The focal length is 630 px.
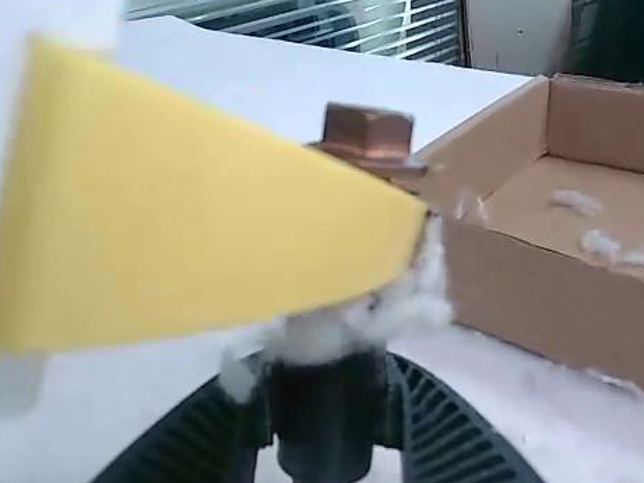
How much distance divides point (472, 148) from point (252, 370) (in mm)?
187

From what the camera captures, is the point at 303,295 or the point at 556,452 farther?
the point at 556,452

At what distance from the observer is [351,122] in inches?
4.27

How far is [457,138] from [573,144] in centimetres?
9.4

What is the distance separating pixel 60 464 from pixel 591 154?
10.72 inches

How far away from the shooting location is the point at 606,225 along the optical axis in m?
0.270

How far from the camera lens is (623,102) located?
29.8 cm

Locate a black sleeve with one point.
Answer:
(326, 418)

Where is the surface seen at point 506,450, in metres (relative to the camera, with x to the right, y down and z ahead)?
(0.028, 0.032, 0.095)

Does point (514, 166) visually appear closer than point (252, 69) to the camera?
Yes

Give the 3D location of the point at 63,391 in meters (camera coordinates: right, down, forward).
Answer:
(-0.087, 0.051, 0.215)

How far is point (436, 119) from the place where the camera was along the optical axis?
409 millimetres

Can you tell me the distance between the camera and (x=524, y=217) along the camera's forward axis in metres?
0.281

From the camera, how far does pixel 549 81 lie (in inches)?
12.54

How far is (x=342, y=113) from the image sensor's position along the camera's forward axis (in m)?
0.109

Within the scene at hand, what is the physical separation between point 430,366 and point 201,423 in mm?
111

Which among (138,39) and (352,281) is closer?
(352,281)

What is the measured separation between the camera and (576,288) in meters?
0.175
